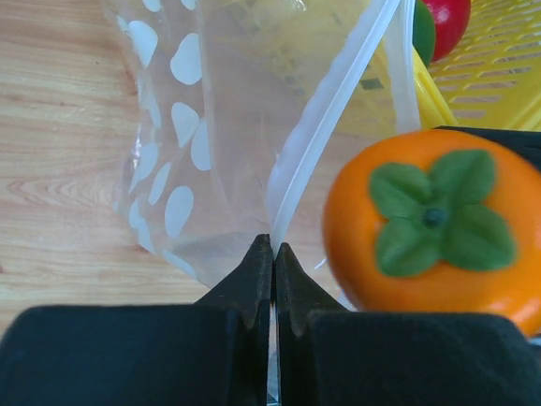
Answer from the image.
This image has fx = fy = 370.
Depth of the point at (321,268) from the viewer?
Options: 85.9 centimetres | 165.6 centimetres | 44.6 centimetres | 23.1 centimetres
44.6 centimetres
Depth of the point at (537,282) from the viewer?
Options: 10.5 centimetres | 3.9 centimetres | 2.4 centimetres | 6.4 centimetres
10.5 centimetres
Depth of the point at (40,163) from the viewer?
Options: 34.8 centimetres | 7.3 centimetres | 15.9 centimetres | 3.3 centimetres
34.8 centimetres
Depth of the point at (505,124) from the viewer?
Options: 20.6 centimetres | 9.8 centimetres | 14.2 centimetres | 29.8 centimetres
20.6 centimetres
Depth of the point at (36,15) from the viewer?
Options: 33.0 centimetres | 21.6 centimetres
33.0 centimetres
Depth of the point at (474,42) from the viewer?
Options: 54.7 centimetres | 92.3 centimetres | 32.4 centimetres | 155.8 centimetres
32.4 centimetres
